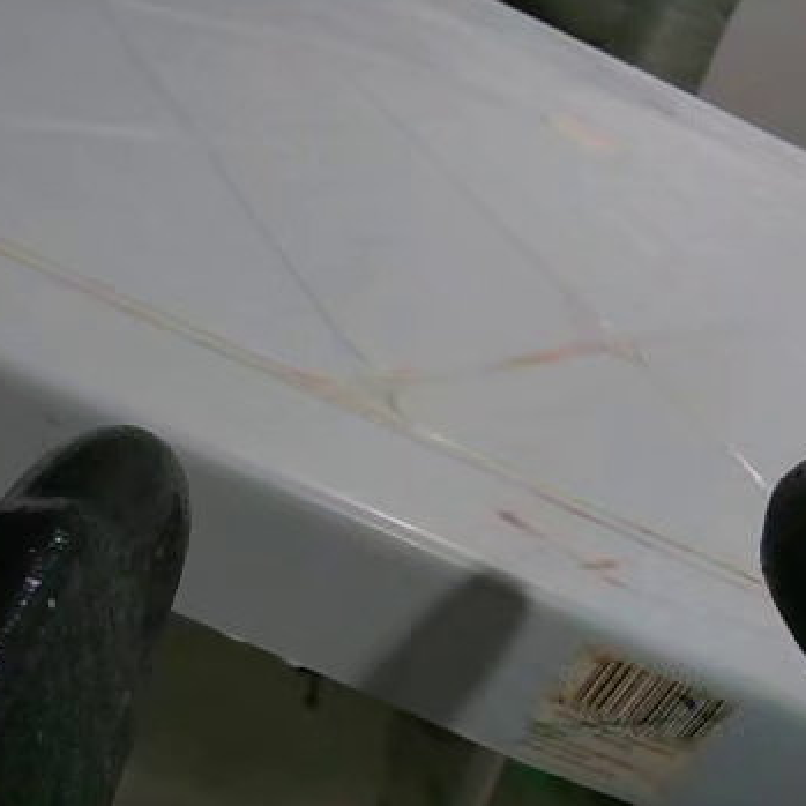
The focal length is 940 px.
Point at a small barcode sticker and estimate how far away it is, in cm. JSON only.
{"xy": [620, 726], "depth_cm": 17.9}
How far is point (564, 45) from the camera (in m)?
0.680
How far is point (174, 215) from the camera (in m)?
0.218
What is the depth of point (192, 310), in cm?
19.0
